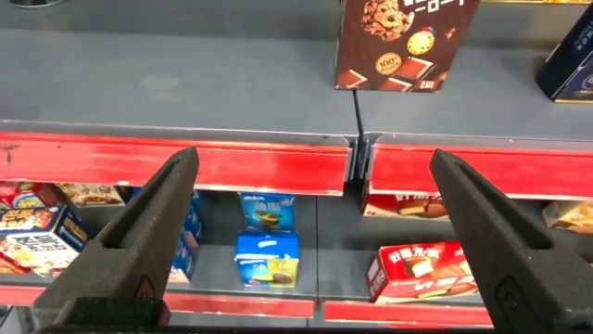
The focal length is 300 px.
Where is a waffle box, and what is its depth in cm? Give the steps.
Position in the image: (402, 35)
Opposite edges: (339, 45), (460, 45)
Size in pixels = 460 - 339 = 121 px
Real size ≈ 9.1 cm
Distance from the camera = focal length × real size / size in pixels = 300 × 9.1 / 121 = 22.6 cm
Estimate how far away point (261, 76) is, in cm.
28.1
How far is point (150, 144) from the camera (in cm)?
23.3
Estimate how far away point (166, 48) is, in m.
0.31
